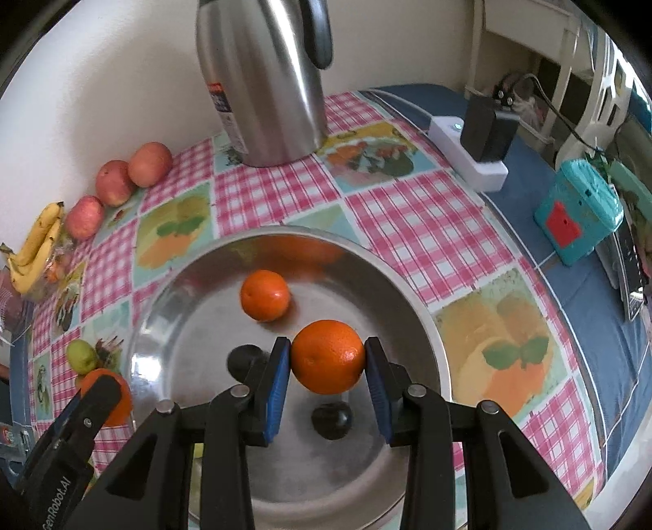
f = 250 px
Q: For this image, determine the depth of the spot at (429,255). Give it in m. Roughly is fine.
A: 0.19 metres
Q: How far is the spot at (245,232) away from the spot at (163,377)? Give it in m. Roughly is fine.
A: 0.14 metres
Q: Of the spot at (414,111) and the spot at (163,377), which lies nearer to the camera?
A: the spot at (163,377)
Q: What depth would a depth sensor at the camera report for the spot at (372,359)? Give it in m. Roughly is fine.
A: 0.10 metres
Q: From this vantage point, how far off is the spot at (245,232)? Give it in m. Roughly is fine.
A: 0.18 metres
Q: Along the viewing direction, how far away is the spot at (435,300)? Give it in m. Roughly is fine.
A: 0.18 metres
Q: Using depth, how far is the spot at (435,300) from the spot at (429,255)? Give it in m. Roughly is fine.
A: 0.04 metres
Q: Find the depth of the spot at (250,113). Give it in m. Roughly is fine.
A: 0.21 metres
